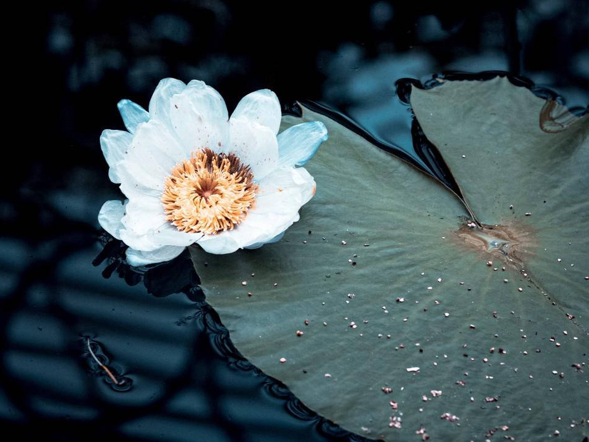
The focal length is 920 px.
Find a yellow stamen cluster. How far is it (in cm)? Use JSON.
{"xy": [209, 192], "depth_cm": 45.4}
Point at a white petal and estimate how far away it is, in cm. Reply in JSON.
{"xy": [266, 212], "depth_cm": 44.5}
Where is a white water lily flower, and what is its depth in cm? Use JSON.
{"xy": [204, 172], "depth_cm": 45.7}
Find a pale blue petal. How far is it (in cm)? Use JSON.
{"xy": [152, 255], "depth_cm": 44.0}
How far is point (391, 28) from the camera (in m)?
0.583
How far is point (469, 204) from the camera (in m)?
0.477
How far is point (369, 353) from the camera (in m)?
0.413
